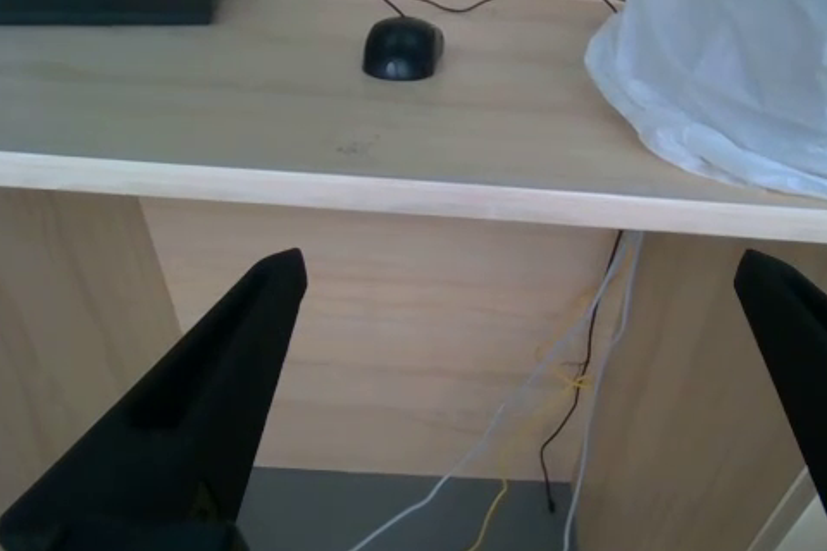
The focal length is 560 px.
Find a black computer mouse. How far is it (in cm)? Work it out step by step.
Pixel: (405, 38)
Edges: (366, 49), (441, 49)
Span in the image = 441 - 366 = 75 px
Real span: about 5.2 cm
Distance from the camera = focal length * real span / span in the image = 560 * 5.2 / 75 = 38.8 cm
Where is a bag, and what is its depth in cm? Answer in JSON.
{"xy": [822, 83], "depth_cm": 22.7}
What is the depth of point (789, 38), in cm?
22.6
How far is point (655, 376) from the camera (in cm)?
71.8
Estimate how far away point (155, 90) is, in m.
0.34
